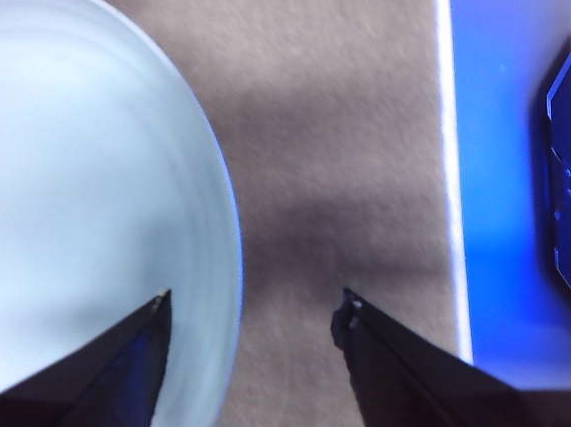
Advance the TCP 15 cm along its approach direction: would it remain short of the blue plate at (58, 202)?
no
The blue plate at (58, 202): lateral and vertical shift needed to align the TCP? A rough figure will do.
left 8 cm / up 1 cm
